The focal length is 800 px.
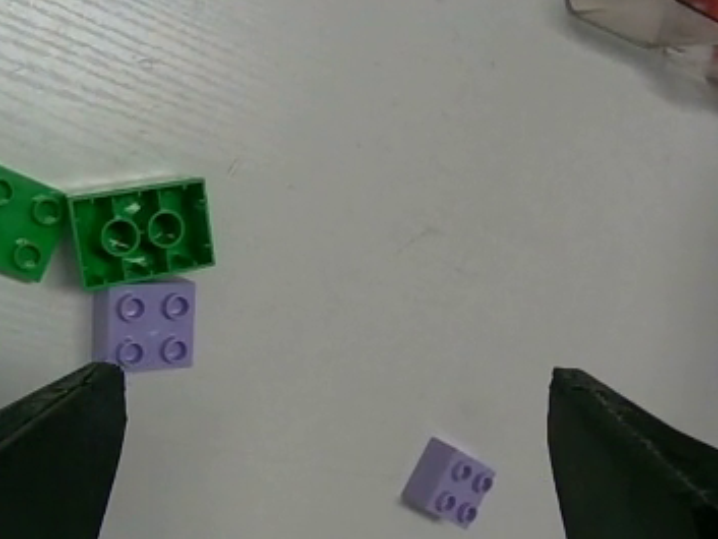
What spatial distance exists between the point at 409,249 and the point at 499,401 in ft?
0.333

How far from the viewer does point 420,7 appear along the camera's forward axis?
346 millimetres

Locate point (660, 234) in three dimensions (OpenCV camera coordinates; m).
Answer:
(0.173, -0.020, 0.459)

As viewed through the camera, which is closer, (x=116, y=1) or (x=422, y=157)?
(x=116, y=1)

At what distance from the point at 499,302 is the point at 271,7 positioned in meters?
0.179

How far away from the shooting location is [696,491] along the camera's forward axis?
86mm

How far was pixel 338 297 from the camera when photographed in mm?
344

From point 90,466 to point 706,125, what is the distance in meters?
0.435

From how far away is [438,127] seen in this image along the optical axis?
361 millimetres

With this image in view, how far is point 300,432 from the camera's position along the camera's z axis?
34.3cm

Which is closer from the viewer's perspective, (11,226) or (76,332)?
(11,226)

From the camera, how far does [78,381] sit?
0.433 feet

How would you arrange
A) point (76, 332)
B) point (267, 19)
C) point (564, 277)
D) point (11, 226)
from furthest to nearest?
point (564, 277) > point (267, 19) > point (76, 332) > point (11, 226)

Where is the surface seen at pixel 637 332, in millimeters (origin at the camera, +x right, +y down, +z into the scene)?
(162, 37, 461)

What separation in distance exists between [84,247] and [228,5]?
0.106 m

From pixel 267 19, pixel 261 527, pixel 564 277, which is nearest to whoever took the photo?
pixel 267 19

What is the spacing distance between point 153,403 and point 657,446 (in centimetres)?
23.7

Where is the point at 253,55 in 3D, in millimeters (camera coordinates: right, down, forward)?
(-40, -81, 308)

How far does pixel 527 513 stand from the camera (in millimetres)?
431

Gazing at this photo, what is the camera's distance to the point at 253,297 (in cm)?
32.2

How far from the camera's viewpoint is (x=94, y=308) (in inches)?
11.16

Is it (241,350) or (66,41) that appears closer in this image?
(66,41)

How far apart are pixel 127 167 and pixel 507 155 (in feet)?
0.605
